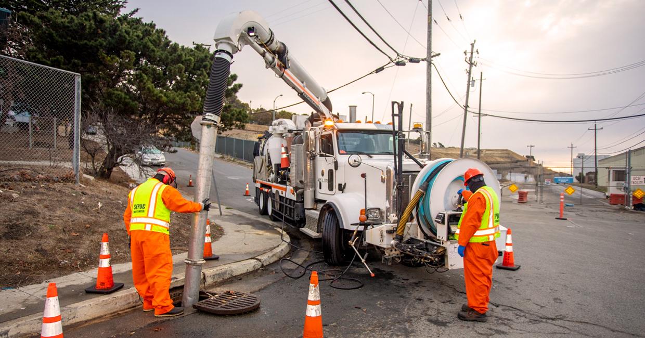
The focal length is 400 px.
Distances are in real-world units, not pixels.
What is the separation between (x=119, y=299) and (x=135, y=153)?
8553mm

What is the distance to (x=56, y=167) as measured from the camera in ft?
26.8

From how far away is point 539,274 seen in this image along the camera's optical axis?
21.1 ft

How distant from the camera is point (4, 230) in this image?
5754 mm

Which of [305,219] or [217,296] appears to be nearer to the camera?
[217,296]

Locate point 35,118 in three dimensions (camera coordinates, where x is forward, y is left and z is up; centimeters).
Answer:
(812, 576, 101)

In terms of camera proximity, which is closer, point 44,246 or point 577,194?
point 44,246

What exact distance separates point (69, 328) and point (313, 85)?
6.52m

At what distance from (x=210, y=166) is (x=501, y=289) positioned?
4263 mm

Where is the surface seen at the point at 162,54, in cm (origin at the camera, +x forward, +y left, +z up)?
(1402, 556, 396)

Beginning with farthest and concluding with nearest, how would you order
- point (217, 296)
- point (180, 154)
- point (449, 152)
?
point (449, 152), point (180, 154), point (217, 296)

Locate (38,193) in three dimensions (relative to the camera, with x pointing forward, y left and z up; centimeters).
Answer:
(709, 498, -42)

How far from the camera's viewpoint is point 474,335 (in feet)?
13.3

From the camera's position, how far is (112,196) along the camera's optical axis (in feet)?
27.7

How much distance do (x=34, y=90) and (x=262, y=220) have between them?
605cm

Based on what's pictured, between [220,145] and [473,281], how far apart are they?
4218 cm

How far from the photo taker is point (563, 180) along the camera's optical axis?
24.6m

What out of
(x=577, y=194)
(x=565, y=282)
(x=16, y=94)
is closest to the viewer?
(x=565, y=282)

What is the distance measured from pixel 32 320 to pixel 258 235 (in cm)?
509

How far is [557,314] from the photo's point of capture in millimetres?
4664

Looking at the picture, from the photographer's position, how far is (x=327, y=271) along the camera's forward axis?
645 centimetres

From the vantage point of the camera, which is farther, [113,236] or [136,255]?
[113,236]

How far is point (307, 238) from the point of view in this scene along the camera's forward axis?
9523 millimetres
